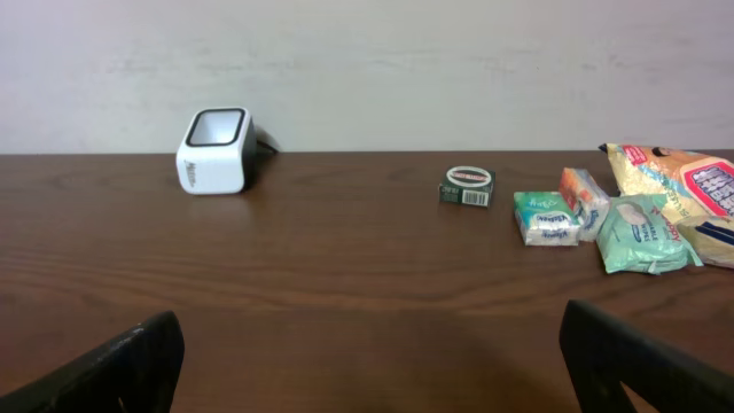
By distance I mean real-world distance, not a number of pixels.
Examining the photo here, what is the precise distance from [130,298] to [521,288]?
36.1 cm

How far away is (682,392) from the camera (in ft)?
0.20

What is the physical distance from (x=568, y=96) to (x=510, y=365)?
44.6 cm

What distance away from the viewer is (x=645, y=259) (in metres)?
0.34

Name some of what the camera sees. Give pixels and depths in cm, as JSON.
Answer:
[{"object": "small dark pack", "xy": [469, 185], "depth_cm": 45.6}, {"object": "larger snack bag", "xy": [677, 185], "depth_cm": 42.0}, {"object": "teal packet", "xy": [545, 216], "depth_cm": 38.8}, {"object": "pale green packet", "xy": [642, 234], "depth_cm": 35.0}]

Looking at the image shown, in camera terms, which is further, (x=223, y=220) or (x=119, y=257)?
(x=223, y=220)

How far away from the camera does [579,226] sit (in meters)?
0.37

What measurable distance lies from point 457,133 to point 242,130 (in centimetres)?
32.4

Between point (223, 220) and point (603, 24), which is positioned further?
point (603, 24)

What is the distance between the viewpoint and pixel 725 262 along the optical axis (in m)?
0.34

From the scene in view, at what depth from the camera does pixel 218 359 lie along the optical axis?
28.5cm

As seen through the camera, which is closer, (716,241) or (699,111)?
(716,241)

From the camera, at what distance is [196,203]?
48.9 centimetres

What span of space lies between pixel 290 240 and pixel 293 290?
80 millimetres

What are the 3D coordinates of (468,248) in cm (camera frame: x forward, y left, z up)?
(39.0, -11.0, -4.6)

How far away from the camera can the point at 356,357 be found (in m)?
0.28

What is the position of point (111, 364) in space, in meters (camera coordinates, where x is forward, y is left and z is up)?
(0.070, 0.048, -0.030)

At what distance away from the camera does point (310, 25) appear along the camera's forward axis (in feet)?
1.70
